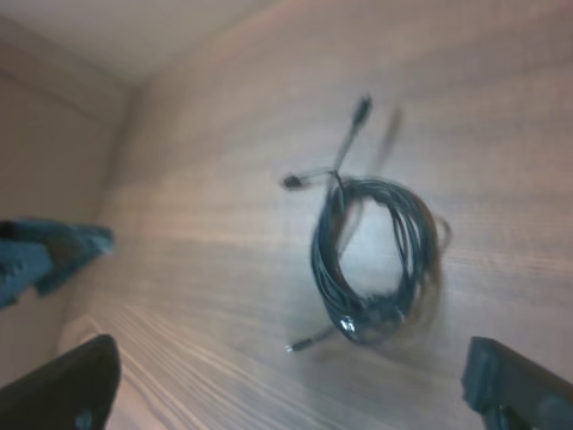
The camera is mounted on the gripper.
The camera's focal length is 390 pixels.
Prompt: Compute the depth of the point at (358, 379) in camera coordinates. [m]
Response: 0.324 m

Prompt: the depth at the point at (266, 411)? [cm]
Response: 38.5 cm

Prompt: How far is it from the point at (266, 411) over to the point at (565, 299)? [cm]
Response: 28.4 cm

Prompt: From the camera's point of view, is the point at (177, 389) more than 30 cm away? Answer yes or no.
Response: Yes

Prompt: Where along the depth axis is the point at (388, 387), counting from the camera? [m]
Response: 0.303 m

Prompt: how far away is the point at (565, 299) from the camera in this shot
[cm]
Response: 23.6 cm

